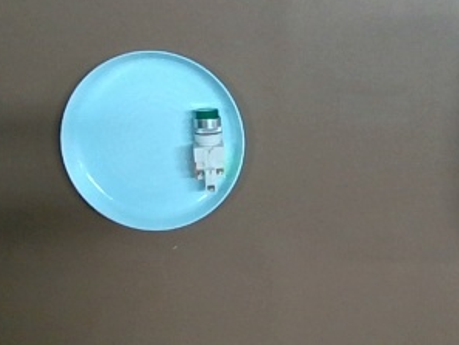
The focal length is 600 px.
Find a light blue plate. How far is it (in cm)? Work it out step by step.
Location: (125, 133)
Opposite edges: (61, 140), (243, 140)
Size in the image = 243 − 61 = 182 px
Real size ≈ 18.4 cm
Distance from the camera = focal length × real size ÷ size in the image = 600 × 18.4 ÷ 182 = 60.7 cm
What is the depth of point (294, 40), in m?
0.594
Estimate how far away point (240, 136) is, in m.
0.601
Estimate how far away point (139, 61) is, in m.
0.595
